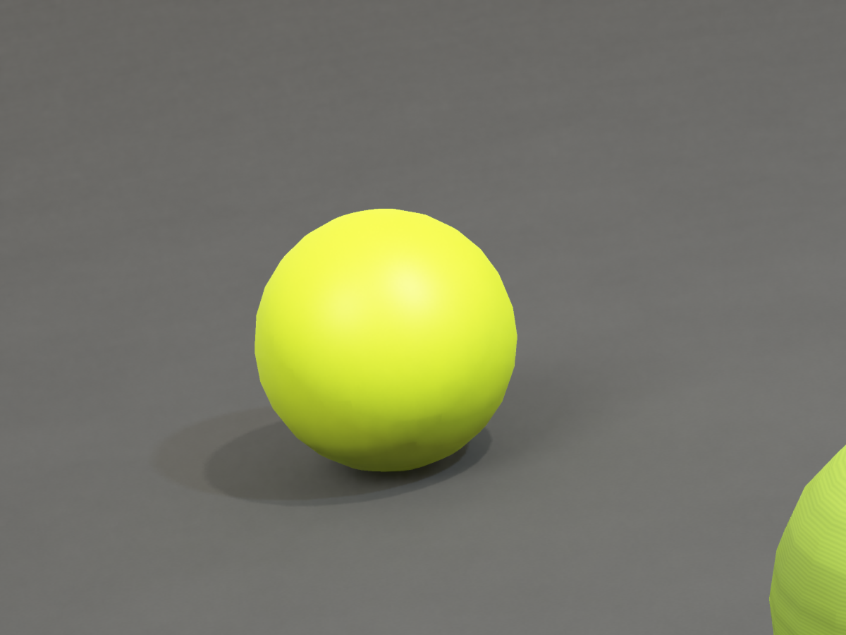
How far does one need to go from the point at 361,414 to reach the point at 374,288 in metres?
0.03

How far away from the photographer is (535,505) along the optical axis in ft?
1.63

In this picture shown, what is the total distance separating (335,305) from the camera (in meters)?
0.50

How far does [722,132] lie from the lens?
86.4 centimetres

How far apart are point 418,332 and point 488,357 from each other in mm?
21

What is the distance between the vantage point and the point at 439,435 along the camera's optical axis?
51.0cm

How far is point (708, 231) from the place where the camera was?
0.71m

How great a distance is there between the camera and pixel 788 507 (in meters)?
0.47

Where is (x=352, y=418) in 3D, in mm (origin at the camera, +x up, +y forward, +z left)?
(-24, 503, 17)

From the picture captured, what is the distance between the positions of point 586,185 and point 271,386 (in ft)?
1.04

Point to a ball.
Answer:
(385, 340)

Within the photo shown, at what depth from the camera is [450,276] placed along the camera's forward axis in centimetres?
50.5

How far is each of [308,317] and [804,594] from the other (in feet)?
0.68

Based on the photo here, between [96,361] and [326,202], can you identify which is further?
[326,202]

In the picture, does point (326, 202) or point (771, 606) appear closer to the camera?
point (771, 606)

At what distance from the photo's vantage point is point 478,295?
0.51 metres

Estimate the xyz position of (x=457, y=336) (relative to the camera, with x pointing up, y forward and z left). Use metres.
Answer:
(-0.005, 0.502, -0.008)

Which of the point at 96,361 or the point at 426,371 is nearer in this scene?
the point at 426,371
